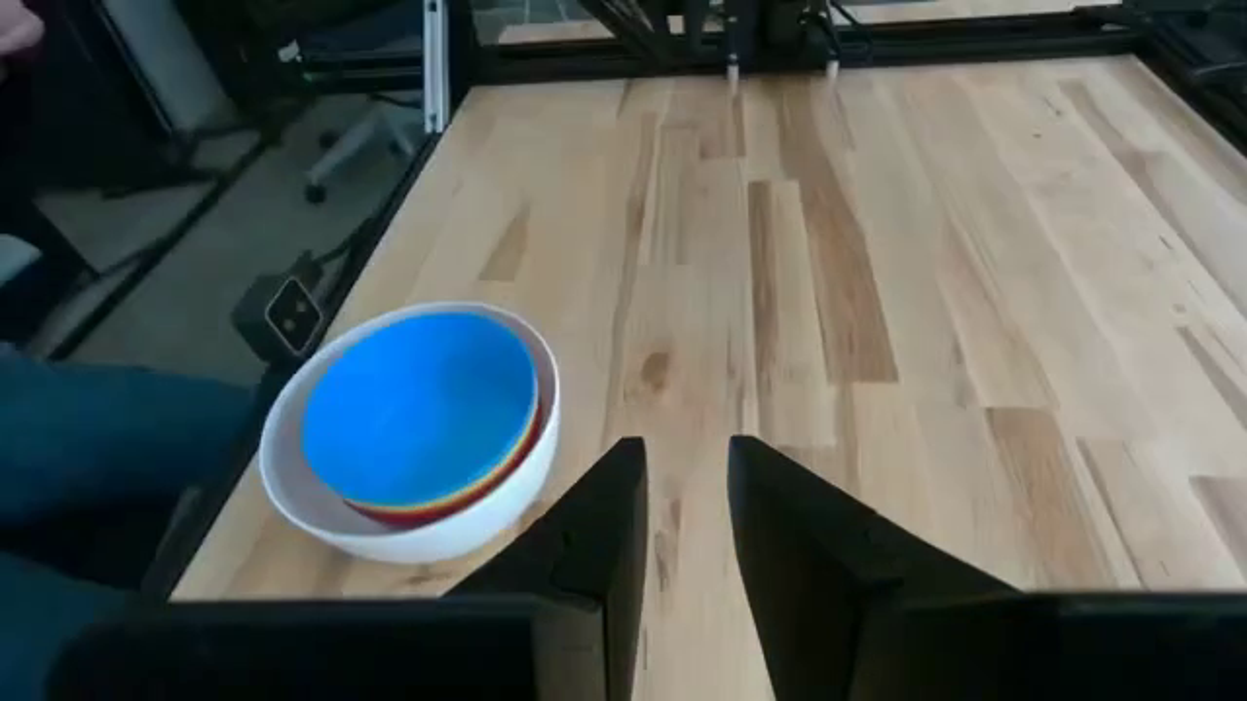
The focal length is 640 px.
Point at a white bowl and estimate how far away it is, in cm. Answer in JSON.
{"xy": [308, 505], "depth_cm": 31.3}
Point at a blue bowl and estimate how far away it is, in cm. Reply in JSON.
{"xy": [421, 402], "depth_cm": 38.4}
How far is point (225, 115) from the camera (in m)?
3.010
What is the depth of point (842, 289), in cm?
46.1
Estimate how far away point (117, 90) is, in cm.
257.6
